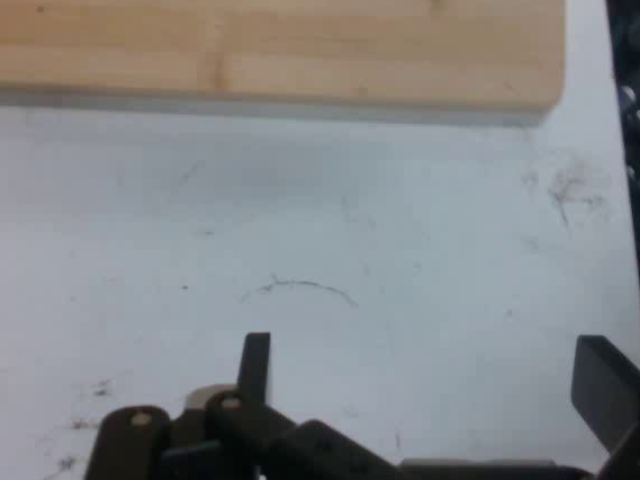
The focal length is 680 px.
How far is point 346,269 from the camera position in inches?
11.96

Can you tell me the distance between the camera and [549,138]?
310mm

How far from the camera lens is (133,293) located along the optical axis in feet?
1.005

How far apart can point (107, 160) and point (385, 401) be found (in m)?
0.168

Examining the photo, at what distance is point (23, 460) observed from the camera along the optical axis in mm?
297

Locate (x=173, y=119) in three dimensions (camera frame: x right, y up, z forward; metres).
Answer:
(-0.069, 0.057, 0.319)

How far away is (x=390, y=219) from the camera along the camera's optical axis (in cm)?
30.7

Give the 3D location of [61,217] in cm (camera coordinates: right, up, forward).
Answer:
(-12.0, 1.0, 31.4)

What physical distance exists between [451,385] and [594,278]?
7.7cm

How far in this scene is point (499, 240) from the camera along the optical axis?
30.3 cm

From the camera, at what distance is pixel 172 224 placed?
1.020 ft

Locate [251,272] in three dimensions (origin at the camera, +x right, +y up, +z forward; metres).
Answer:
(-0.031, -0.015, 0.305)

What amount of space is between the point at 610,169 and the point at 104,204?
230 mm

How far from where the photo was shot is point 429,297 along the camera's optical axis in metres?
0.300

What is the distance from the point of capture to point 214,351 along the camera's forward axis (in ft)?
0.984

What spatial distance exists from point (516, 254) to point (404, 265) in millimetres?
49

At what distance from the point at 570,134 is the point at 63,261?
237mm

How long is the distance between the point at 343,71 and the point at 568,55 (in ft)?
0.335
